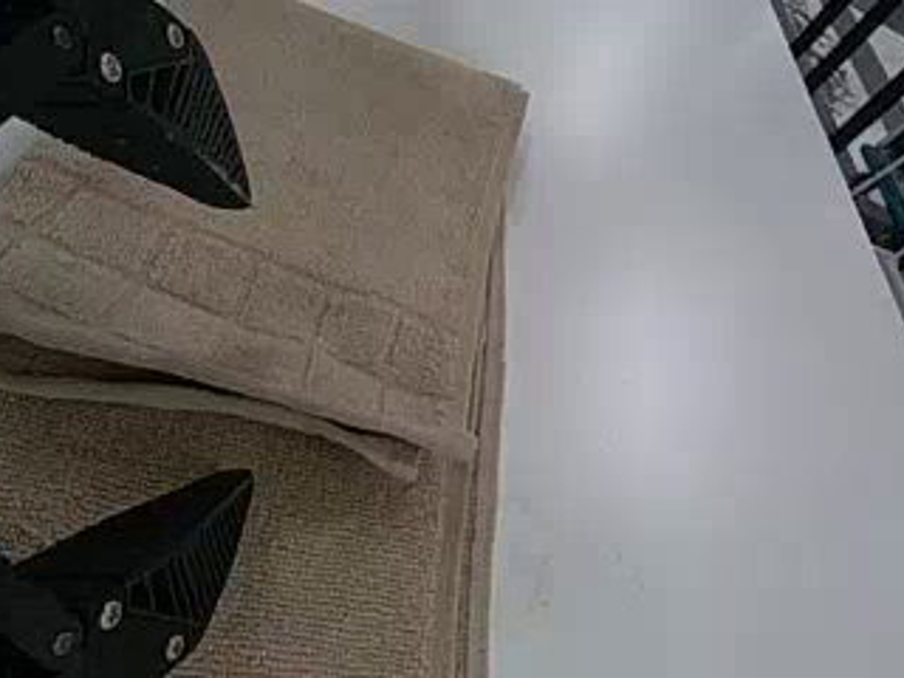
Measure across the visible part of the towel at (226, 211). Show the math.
True size: about 18.2 cm
Endpoints: (19, 165), (488, 270)
Size in pixels = sqrt((488 - 19)^2 + (270 - 165)^2) = 481 px
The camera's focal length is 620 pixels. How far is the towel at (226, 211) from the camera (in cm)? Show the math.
Distance = focal length * true size / size in pixels = 620 * 18.2 / 481 = 23.5 cm
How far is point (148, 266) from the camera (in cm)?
21.9
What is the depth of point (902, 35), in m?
3.775
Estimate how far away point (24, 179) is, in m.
0.218
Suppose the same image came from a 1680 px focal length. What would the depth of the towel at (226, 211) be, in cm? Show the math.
Distance = focal length * true size / size in pixels = 1680 * 18.2 / 481 = 63.6 cm
